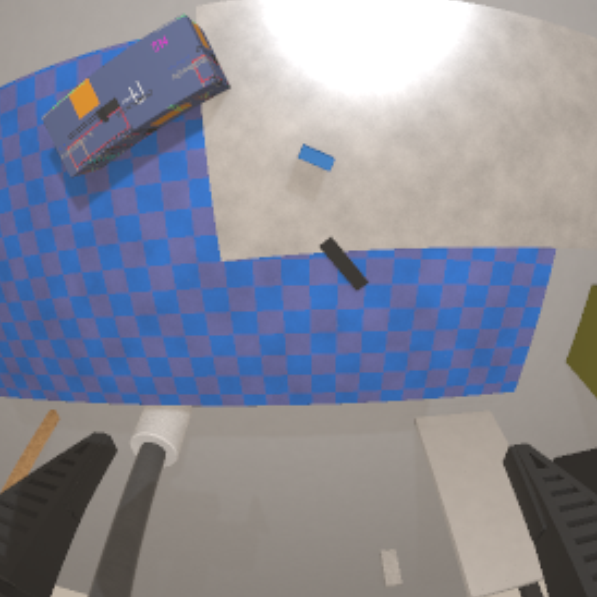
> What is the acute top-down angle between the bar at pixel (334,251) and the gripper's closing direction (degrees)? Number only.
52
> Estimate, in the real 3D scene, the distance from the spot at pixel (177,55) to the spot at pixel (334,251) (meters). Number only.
0.279
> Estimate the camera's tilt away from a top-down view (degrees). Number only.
26
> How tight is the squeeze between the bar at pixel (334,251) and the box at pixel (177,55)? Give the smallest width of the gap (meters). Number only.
0.208
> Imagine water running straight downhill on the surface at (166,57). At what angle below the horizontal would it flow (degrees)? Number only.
0
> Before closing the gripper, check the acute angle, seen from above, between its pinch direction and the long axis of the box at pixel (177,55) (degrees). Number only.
23
